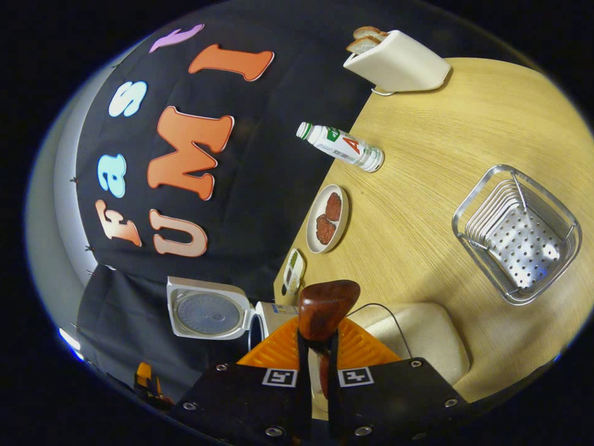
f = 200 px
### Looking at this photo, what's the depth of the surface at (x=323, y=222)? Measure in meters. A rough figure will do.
Around 0.57 m.

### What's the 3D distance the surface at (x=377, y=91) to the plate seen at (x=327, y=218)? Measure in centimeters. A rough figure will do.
Around 48 cm.

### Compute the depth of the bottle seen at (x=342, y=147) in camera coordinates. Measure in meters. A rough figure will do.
Around 0.35 m.

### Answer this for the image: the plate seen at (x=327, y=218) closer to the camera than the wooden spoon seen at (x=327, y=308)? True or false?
False.

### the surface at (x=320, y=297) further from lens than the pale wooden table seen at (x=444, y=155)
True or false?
False.

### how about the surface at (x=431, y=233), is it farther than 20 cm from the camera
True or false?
True.

